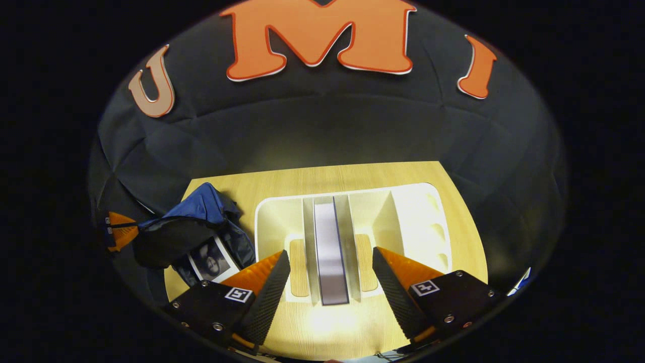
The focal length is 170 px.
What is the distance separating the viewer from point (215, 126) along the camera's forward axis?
31.3 cm

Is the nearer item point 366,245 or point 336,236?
point 336,236

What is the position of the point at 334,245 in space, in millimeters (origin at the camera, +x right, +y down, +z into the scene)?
(12, 78, 174)

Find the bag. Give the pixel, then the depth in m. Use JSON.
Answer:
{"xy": [201, 206], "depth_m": 0.342}

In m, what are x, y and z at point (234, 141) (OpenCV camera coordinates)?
(-0.239, -0.134, 0.373)

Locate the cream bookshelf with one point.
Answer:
(413, 222)

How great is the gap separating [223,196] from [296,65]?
425 millimetres

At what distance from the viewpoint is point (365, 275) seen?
1.137ft

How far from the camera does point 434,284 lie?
0.06 meters

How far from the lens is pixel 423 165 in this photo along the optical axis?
586 millimetres

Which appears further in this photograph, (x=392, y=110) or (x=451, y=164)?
(x=451, y=164)

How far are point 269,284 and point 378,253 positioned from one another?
0.321 ft

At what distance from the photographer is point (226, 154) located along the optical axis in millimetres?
409

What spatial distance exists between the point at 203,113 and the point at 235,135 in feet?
0.38

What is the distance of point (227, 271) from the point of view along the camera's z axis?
28.1 centimetres

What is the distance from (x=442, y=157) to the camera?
510 mm

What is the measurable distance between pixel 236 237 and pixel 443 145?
0.74 meters

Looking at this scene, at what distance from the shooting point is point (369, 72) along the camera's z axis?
0.24 meters
